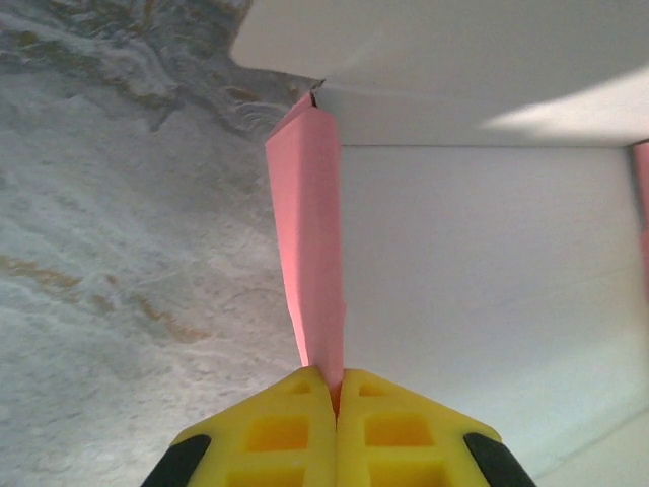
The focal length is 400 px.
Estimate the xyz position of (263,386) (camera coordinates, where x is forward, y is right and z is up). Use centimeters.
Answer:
(18.2, -3.0, -6.5)

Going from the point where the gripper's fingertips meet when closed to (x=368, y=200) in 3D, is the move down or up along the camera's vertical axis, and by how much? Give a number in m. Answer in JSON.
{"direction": "up", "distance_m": 0.049}

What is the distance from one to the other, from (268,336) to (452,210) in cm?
10.0

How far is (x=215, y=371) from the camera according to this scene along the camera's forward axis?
17.3cm

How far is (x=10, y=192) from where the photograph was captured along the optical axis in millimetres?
142

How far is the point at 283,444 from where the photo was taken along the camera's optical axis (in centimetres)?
7.2

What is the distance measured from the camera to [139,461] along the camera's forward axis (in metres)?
0.160

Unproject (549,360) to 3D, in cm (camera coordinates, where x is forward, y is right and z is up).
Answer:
(15.9, 8.9, -4.7)

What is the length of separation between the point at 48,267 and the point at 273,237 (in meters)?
0.088

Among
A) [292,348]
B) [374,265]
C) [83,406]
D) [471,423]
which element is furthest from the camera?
[292,348]

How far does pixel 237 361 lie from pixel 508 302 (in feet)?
0.381

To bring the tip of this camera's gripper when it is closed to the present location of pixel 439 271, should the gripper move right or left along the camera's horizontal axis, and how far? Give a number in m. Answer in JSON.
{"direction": "right", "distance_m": 0.037}

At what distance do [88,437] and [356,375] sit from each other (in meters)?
0.128

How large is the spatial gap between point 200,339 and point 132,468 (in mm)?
56

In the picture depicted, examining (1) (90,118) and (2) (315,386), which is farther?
(1) (90,118)

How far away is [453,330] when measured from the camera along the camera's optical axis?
0.457ft

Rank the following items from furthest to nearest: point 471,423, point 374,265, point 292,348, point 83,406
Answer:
1. point 292,348
2. point 83,406
3. point 374,265
4. point 471,423

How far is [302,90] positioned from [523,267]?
0.127 metres

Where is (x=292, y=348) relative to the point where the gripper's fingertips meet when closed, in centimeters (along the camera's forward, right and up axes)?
(9.5, -1.9, -1.4)

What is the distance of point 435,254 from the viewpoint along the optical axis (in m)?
0.138

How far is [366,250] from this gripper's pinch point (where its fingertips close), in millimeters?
50

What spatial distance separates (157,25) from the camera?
164 millimetres

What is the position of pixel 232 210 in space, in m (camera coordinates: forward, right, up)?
(0.177, -0.043, 0.015)

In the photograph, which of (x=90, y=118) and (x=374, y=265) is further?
(x=90, y=118)

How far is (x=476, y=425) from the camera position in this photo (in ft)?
0.212

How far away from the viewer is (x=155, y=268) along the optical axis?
0.535 feet

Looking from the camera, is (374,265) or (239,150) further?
(239,150)
